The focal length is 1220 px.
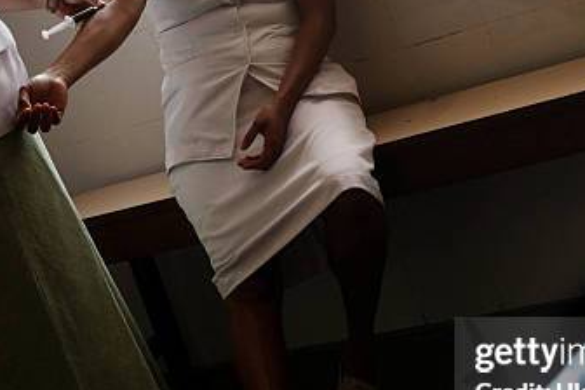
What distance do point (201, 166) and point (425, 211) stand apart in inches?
31.7

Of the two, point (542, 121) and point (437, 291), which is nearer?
point (542, 121)

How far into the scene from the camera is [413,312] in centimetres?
385

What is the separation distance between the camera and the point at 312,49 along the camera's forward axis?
10.8 ft

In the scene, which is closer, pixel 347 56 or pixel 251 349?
pixel 251 349

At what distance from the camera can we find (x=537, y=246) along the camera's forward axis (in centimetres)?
366

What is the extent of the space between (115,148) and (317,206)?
1.30 m

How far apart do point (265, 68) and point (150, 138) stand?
2.98 feet

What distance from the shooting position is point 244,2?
3387 mm

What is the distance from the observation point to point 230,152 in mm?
3250

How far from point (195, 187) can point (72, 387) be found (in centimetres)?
64

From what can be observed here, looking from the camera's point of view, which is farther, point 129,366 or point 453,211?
point 453,211

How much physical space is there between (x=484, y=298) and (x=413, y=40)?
2.69 feet

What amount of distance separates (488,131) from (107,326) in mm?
1093

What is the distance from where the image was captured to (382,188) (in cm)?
329

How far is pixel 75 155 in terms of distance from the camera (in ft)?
14.0

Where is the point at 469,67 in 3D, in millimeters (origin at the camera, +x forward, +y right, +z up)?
(3639, 525, 380)

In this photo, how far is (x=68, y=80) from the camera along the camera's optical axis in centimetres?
305

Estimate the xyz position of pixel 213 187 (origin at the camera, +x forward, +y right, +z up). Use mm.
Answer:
(3261, -209, 20)

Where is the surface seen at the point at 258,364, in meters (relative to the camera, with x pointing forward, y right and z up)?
(3.11, -0.09, -0.43)

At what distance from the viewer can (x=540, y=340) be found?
5.27 ft
